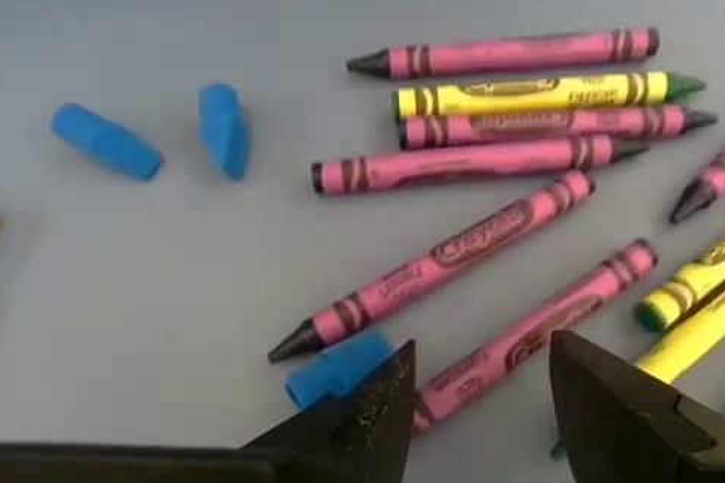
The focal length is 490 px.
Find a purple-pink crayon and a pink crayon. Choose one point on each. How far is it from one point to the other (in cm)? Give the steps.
Purple-pink crayon: pixel (561, 50), depth: about 14.1 cm
Pink crayon: pixel (528, 214), depth: about 12.4 cm
Offset in the image plane: about 5.2 cm
Depth offset = 14.1 - 12.4 = 1.7 cm
Straight-line distance = sqrt(offset in the image plane^2 + depth offset^2) = sqrt(5.2^2 + 1.7^2) = 5.5 cm
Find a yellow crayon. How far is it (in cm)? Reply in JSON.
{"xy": [670, 301], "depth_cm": 11.7}
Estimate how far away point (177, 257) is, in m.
0.12
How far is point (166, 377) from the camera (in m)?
0.11
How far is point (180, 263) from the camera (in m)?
0.12
